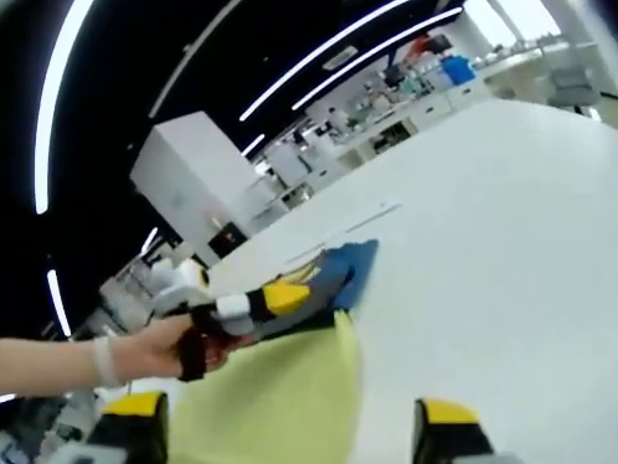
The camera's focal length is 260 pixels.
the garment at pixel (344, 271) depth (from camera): 36 centimetres.
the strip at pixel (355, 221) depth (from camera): 53 centimetres.
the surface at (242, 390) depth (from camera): 27 centimetres.
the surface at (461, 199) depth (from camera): 32 centimetres.
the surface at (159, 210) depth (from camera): 324 centimetres.
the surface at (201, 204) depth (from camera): 299 centimetres.
